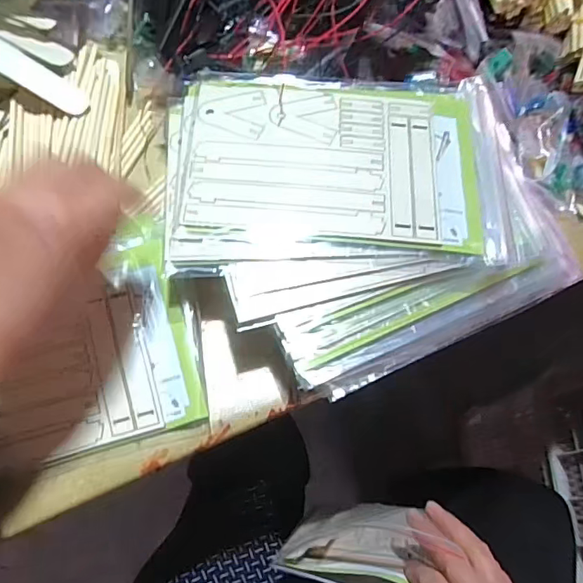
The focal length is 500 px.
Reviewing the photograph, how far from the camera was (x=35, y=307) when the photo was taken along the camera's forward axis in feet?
0.83

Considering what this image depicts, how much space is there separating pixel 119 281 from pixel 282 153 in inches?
5.97

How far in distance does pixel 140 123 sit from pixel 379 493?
2.662ft

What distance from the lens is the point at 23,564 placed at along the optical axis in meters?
0.85

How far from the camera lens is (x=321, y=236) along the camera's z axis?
1.158 feet

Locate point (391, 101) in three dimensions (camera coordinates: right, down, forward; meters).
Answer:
(0.076, -0.144, 0.407)

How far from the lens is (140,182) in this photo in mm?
423

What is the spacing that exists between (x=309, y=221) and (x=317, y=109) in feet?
0.32

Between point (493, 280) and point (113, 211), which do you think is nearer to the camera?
point (113, 211)

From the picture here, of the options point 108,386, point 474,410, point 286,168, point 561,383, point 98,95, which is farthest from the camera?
point 474,410

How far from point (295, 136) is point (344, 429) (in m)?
0.73

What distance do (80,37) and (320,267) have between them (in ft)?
1.06

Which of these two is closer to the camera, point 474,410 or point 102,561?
point 102,561

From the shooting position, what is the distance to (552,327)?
1.23 meters

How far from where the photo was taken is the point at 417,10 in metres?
0.41

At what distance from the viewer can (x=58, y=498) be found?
0.31 metres

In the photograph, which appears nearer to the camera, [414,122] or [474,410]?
[414,122]

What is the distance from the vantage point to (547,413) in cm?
82.9

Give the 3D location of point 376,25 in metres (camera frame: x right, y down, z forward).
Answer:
(0.064, -0.202, 0.411)

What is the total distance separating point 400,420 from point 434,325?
65.4 centimetres

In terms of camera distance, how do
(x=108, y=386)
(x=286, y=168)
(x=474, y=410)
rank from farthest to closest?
1. (x=474, y=410)
2. (x=286, y=168)
3. (x=108, y=386)

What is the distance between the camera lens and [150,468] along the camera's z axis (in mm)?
329

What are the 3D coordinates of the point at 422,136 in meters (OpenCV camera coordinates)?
(0.098, -0.114, 0.395)
